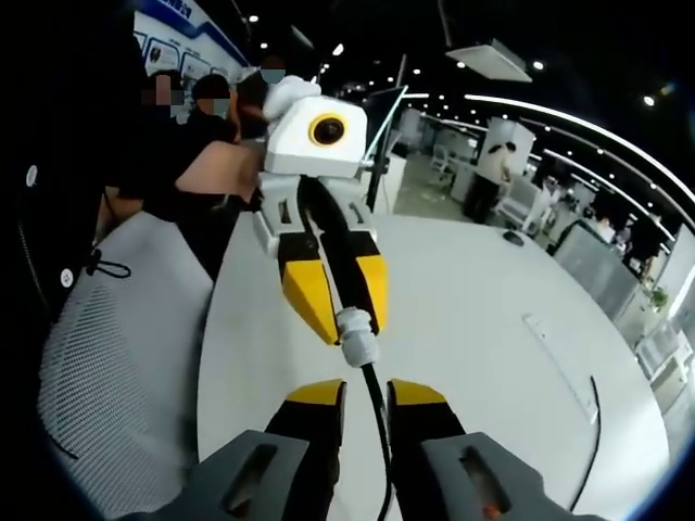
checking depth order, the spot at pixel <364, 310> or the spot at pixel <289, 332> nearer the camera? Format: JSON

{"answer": "spot at pixel <364, 310>"}

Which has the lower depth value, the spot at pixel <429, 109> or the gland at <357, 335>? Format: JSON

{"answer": "gland at <357, 335>"}

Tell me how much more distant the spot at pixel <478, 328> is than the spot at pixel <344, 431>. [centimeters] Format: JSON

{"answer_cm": 15.5}

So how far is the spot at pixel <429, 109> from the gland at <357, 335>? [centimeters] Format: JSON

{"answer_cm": 567.4}

